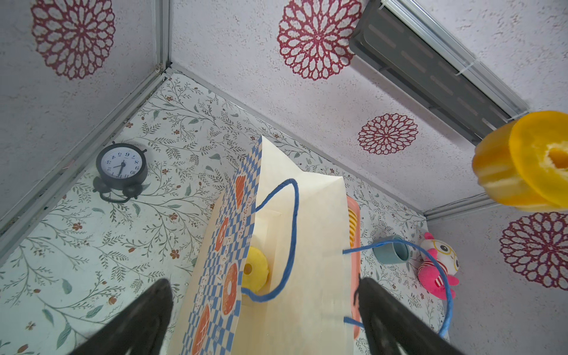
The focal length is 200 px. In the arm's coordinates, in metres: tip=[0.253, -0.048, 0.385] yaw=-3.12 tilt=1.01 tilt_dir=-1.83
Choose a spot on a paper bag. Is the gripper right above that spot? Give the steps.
Paper bag: pixel (222, 323)
Spot straight below the gripper: (187, 290)
Gap right in the picture: about 0.007 m
Gap up in the picture: about -0.023 m
Picture right, in the arm's axes = (cos(yaw), sin(yaw)) = (cos(-3.12), sin(-3.12)) = (-1.000, -0.022)
Picture up, in the arm's axes = (-sin(yaw), cos(yaw)) = (0.022, -1.000)
Move = gap right * picture right + gap up * picture up = 0.007 * (-1.000, -0.022) + (-0.023) * (0.022, -1.000) = (-0.008, 0.023) m
Target = tip + move = (0.253, -0.048) + (-0.008, 0.023) = (0.245, -0.025) m
Distance to move = sqrt((-0.008)^2 + 0.023^2) = 0.024 m
Lined up (within 0.02 m)? 0.024 >= 0.02, so no
